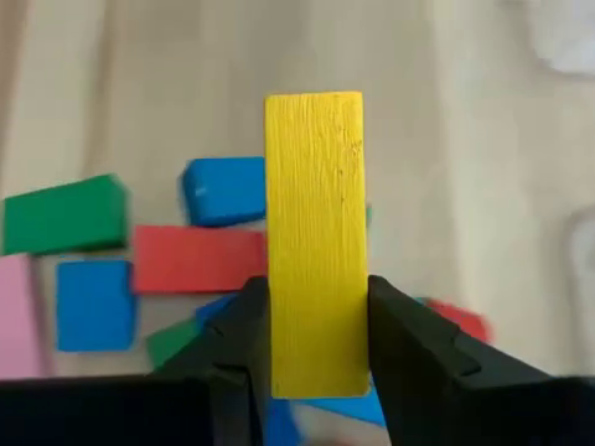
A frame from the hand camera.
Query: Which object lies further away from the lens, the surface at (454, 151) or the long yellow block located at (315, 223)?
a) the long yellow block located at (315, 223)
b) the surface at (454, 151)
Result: b
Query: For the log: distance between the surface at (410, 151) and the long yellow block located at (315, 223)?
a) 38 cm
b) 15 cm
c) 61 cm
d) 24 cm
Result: b
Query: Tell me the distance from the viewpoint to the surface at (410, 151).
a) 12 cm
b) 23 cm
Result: b
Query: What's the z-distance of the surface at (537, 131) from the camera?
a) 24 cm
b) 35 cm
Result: a
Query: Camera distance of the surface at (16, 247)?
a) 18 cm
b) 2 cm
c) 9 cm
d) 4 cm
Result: a
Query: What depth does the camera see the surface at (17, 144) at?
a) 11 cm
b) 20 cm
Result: b
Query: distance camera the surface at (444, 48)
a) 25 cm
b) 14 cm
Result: a
